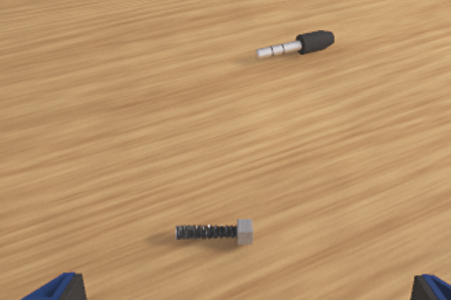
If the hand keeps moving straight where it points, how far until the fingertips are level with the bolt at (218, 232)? 2.6 cm
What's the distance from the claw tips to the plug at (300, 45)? 15.4 cm
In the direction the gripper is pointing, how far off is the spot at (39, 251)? 2.3 cm
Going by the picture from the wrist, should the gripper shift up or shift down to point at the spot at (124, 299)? down
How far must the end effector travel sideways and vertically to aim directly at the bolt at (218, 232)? 1.1 cm to the left, 0.4 cm up
